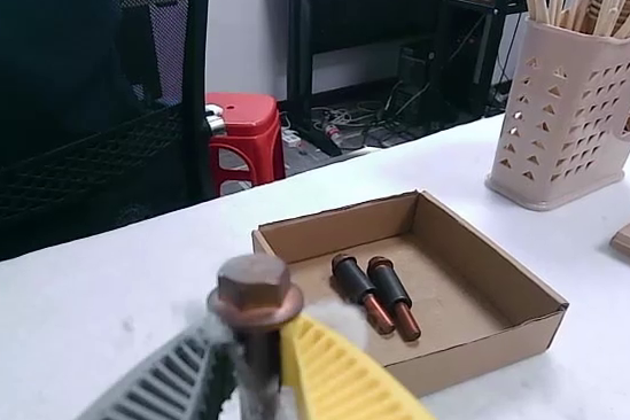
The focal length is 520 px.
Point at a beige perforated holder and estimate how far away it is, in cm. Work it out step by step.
Position in the image: (578, 106)
Edge pixels: (550, 207), (592, 37)
Span in the image = sqrt((592 - 550)**2 + (207 - 37)**2) = 175 px
Physical span ~ 15.3 cm
Distance from the camera = focal length * physical span / span in the image = 520 * 15.3 / 175 = 45.5 cm
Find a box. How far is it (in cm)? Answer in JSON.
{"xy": [481, 347], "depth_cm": 30.3}
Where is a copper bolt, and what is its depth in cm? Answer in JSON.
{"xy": [254, 285], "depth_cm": 11.7}
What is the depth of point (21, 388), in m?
0.329
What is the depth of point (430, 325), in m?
0.360
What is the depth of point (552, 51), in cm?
42.1
